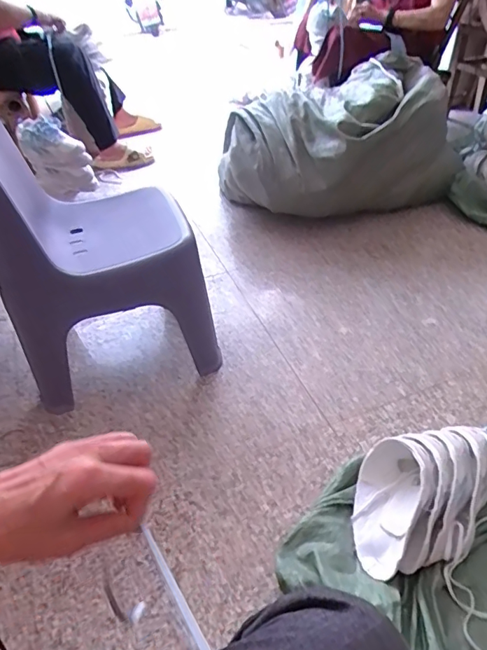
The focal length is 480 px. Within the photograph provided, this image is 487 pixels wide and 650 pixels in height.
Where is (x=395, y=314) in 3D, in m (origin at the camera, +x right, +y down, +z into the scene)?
(0.408, -0.027, 1.278)

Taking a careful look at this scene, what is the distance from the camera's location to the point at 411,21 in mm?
1958

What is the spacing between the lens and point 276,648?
321 mm

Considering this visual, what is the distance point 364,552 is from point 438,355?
0.540 m

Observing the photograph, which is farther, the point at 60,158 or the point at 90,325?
the point at 60,158

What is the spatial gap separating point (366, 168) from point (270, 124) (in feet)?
1.192

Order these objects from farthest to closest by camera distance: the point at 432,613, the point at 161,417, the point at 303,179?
the point at 303,179 → the point at 161,417 → the point at 432,613

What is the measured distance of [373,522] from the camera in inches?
32.96

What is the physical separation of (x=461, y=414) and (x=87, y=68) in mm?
2135

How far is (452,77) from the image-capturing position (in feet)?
7.579

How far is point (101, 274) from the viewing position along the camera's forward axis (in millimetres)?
859

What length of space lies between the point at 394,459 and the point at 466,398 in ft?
0.927

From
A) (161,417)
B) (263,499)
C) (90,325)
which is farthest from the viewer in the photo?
(90,325)

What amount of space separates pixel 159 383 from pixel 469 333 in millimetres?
780

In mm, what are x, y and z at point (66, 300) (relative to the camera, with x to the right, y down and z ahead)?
(-318, -45, 857)

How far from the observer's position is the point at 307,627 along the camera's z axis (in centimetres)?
32.9

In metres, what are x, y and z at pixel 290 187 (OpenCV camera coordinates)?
(0.139, -0.410, 1.419)

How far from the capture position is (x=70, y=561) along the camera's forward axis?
0.796 m

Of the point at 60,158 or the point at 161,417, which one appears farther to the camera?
the point at 60,158

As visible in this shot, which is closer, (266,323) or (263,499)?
(263,499)

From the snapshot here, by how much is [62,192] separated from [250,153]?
631 mm

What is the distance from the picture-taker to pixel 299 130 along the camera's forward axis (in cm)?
150.6

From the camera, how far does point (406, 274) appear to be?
138.5 centimetres
